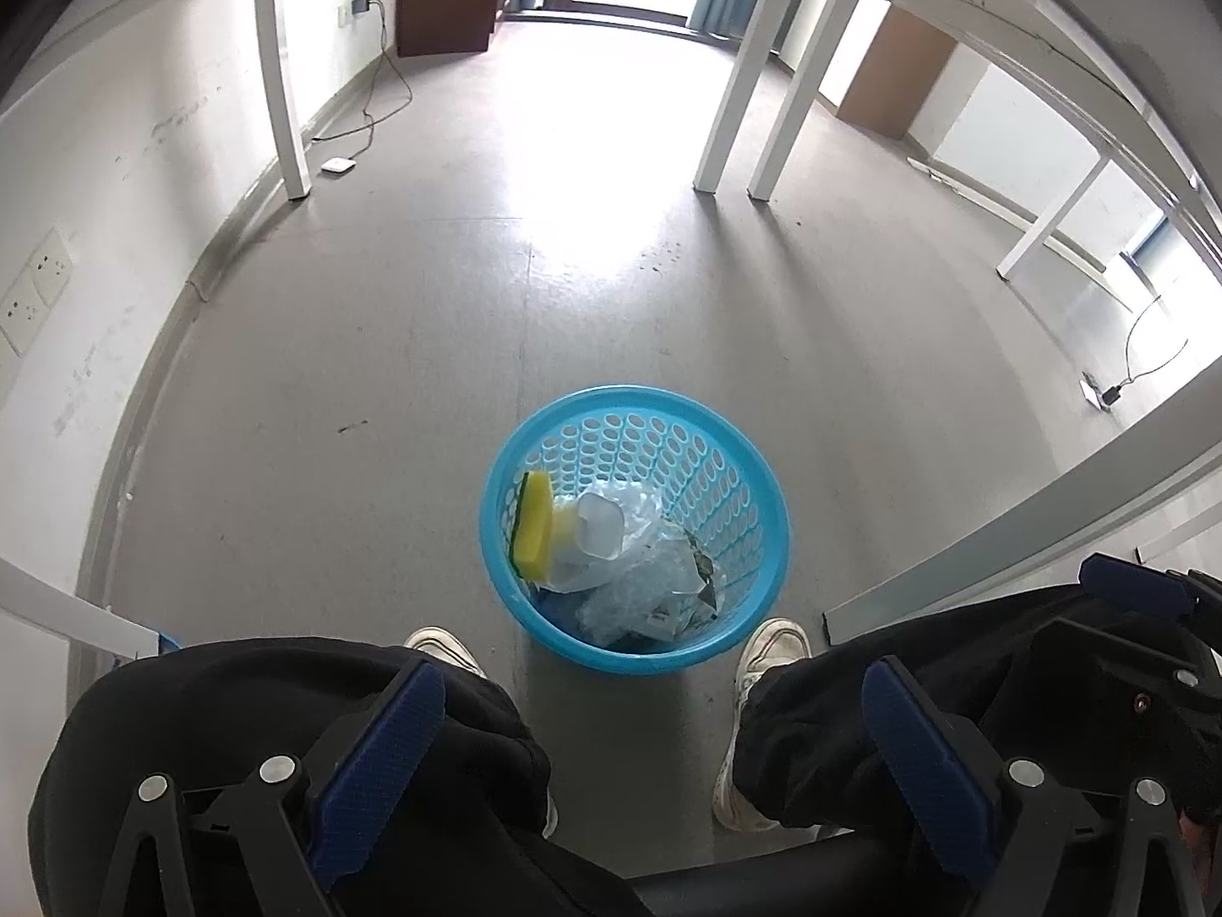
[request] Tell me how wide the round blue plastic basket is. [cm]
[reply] 26.8 cm
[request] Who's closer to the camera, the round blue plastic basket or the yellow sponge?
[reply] the yellow sponge
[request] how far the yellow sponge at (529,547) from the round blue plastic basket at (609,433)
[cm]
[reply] 15.5 cm
